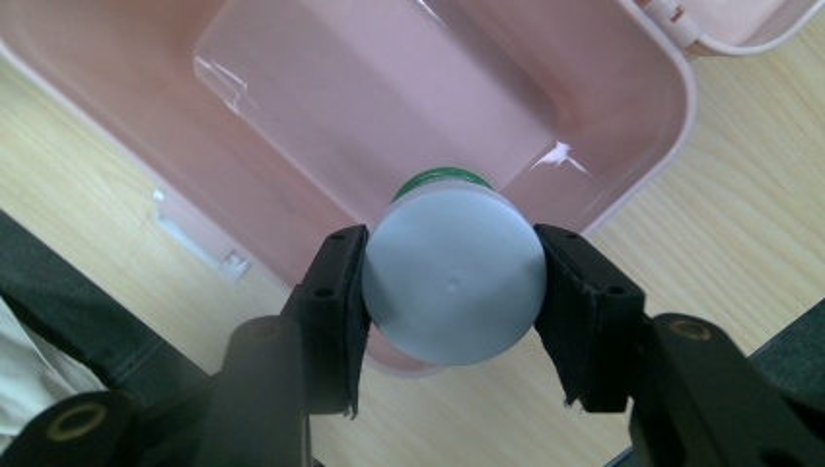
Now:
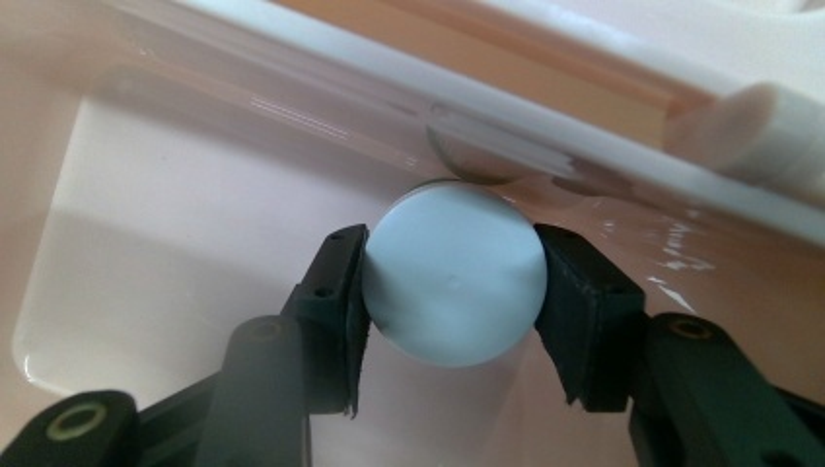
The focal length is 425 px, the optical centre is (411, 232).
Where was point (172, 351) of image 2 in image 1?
[295, 93]
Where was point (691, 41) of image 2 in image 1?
out of view
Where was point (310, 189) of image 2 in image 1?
[426, 22]
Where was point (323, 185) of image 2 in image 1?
[435, 23]
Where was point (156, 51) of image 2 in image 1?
out of view
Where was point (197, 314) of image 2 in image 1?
[321, 75]
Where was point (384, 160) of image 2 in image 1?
[479, 23]
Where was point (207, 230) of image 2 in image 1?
[350, 22]
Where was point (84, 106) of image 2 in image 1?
out of view
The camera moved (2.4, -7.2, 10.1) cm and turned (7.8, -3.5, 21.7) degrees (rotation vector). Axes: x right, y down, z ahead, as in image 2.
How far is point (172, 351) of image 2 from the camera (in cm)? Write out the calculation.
Same point in image 1: (295, 93)
Lens distortion: small
With the camera's turn undone = (295, 93) rotated by (-7.8, 3.5, -21.7) degrees = (294, 200)
Shift in y = 200 - 351 = -151 px
Pixels from centre = 200 - 232 = -32 px
Depth = (focal length * move down - pixels from centre * move ahead) / shift = (425 * (-7.2) - (-32) * 10.1) / (-151) = (-3060 - (-323.2)) / (-151) = -2736.8 / (-151) = 18.1 cm
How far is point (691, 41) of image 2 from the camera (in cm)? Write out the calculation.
Same point in image 1: out of view, so can't triangulate
Estimated depth ≈ 6.0 cm
